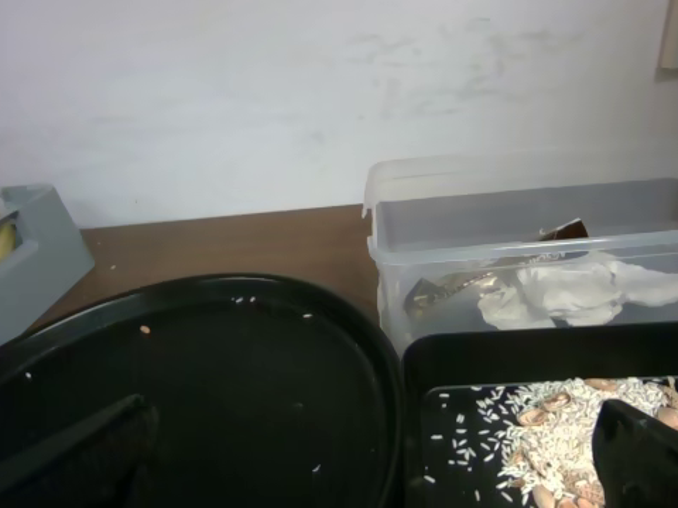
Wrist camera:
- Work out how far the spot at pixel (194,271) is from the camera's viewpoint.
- In camera coordinates, the spot at pixel (194,271) has a depth of 525 millimetres.
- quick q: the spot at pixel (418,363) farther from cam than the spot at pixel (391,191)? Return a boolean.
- false
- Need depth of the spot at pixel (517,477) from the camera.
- The spot at pixel (517,477) has a depth from the camera of 249 millimetres.
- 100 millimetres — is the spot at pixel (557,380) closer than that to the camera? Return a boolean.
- false
